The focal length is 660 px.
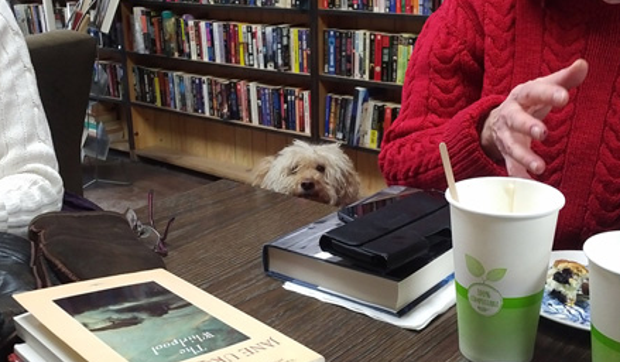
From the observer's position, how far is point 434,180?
103 cm

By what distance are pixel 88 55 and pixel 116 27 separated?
6.47 ft

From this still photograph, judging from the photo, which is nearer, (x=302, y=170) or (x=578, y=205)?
(x=578, y=205)

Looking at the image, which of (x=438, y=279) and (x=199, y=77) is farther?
(x=199, y=77)

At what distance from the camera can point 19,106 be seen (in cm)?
108

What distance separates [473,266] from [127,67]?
381cm

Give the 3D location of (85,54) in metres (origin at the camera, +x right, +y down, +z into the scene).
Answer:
(-0.72, -0.41, 2.13)

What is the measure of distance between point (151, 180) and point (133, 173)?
172 millimetres

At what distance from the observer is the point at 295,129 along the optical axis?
3402 mm

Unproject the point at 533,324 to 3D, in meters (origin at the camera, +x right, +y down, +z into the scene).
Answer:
(0.21, 0.13, 0.61)

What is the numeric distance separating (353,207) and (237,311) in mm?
304

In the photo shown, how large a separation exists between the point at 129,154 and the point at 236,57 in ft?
3.87

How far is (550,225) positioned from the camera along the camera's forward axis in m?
0.56

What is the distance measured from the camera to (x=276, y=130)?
11.5ft

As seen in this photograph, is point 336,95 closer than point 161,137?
Yes

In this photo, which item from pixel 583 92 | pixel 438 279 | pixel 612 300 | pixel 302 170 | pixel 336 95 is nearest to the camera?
pixel 612 300

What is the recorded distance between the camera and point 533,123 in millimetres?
709

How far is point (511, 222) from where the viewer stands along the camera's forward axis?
0.54 metres

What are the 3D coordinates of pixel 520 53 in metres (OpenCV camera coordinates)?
(0.33, -0.20, 1.04)

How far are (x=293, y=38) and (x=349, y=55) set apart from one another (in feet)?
1.09

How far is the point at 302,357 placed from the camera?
21.9 inches

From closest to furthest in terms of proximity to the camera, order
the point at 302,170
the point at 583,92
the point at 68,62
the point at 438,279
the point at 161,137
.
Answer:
the point at 438,279 < the point at 583,92 < the point at 68,62 < the point at 302,170 < the point at 161,137

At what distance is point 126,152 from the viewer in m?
4.30
